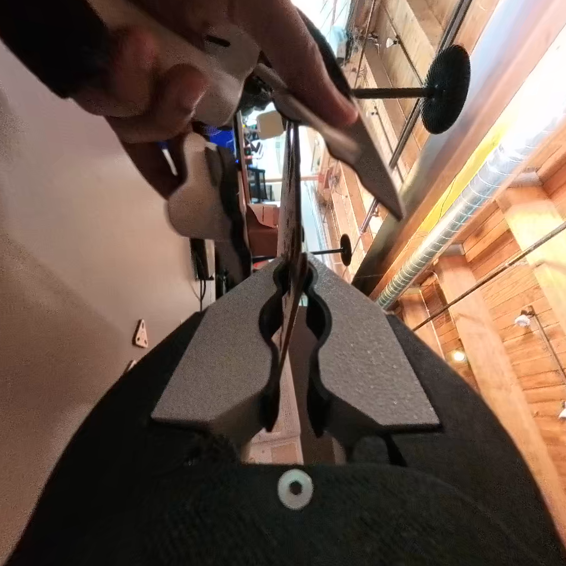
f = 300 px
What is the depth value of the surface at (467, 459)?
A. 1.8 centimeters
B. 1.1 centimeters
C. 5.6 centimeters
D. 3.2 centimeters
C
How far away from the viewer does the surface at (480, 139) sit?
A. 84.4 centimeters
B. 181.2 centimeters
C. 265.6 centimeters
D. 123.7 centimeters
C
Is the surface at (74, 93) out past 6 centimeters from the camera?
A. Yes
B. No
A
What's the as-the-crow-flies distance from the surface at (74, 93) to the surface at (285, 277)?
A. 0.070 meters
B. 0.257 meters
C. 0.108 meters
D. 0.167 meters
C
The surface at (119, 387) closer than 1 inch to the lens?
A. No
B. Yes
A
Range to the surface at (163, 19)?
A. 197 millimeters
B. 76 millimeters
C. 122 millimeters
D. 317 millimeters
C
